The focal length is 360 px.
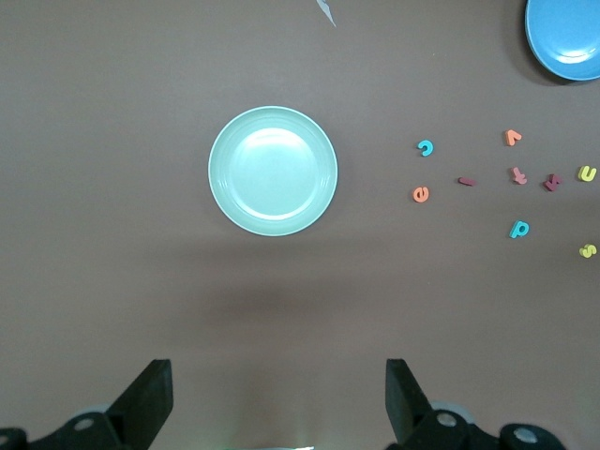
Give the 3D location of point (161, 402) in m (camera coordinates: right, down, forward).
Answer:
(-0.055, 0.068, 0.141)

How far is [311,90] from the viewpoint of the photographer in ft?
1.85

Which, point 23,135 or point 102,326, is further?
point 102,326

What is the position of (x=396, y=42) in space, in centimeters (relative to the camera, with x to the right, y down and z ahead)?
(14.4, -28.8, 55.7)

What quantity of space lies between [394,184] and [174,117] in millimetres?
363

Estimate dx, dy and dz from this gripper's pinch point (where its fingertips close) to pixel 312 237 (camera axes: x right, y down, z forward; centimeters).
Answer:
(2.6, -4.8, 44.3)

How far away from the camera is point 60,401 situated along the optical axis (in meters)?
0.63

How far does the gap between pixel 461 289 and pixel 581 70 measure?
1.307ft

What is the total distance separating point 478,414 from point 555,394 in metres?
0.15

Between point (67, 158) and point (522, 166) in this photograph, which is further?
point (522, 166)

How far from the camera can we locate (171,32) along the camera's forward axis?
0.53 metres

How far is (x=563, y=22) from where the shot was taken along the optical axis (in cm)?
56.2

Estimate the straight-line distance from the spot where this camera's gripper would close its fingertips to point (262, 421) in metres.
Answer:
0.58

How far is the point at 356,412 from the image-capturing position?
67.4cm

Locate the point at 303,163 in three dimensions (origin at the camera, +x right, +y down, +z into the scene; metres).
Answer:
(0.001, -0.104, 0.579)

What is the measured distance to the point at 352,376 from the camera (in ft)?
2.16

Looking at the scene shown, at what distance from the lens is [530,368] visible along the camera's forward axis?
682 mm

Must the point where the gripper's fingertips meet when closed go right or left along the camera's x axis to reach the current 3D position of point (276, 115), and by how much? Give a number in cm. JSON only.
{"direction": "left", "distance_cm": 3.1}

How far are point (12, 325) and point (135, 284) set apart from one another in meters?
0.22

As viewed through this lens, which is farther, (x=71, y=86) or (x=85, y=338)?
(x=85, y=338)

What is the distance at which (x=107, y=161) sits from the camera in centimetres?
56.2

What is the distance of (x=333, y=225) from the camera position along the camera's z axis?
606 mm

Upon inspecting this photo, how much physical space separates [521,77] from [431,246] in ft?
1.01

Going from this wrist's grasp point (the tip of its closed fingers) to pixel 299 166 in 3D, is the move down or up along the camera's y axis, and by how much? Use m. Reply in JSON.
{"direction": "up", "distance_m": 0.162}

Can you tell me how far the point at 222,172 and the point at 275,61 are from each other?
188mm
